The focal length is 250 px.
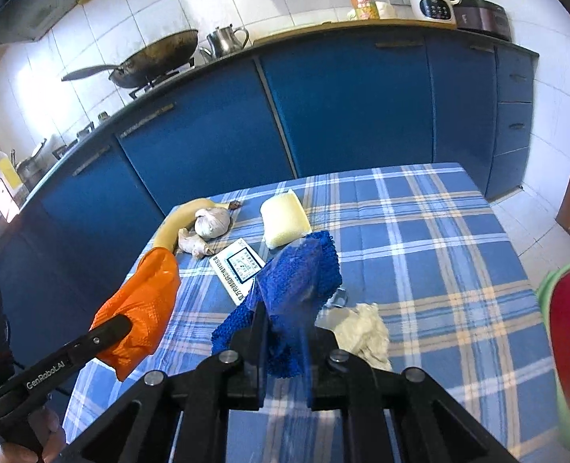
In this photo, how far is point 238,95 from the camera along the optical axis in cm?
48.9

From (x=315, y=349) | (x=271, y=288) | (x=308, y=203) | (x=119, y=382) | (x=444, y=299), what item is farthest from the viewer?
(x=308, y=203)

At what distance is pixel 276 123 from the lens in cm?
55.0

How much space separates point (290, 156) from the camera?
2.003 feet

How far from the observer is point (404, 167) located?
345mm

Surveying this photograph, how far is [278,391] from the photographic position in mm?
167

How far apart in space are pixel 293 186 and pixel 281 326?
0.306m

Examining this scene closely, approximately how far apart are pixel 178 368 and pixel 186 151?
491 mm

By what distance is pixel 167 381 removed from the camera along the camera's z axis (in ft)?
0.208

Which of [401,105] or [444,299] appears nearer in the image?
[444,299]

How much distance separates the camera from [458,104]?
566 millimetres

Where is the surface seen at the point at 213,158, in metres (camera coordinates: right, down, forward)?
(-0.174, -0.182, 0.568)

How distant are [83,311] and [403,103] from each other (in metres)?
1.328

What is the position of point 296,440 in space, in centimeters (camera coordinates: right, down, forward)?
(0.9, 15.3, 13.2)

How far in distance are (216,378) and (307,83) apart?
58.8 cm

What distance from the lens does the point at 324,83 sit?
50.1 centimetres

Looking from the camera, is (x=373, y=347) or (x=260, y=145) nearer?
(x=373, y=347)

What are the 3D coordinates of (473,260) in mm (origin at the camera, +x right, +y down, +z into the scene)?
(191, 26, 193)

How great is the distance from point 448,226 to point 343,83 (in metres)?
0.449

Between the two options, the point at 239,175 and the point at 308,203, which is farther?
the point at 239,175

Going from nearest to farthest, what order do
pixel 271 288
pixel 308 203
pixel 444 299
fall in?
pixel 271 288, pixel 444 299, pixel 308 203

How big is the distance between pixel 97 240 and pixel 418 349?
2.752 ft

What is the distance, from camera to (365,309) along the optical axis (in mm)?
161
